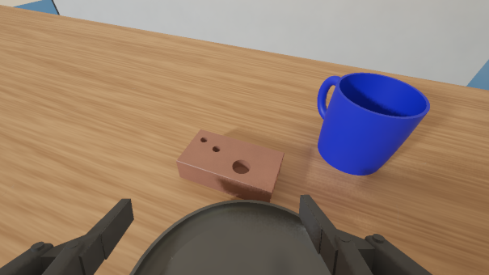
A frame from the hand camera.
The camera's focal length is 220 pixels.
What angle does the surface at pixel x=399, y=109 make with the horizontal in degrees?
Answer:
89°
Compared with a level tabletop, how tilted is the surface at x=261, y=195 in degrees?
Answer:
90°
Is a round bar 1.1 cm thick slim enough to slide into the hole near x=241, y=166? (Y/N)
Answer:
Y
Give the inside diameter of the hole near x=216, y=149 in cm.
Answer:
0.8 cm
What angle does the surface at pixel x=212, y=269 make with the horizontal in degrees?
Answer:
0°
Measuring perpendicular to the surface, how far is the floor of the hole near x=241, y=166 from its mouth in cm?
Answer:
1.0 cm
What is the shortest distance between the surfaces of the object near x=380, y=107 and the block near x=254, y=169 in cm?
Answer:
4.8 cm
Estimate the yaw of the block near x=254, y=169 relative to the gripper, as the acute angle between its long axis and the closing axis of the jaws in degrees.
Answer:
23°
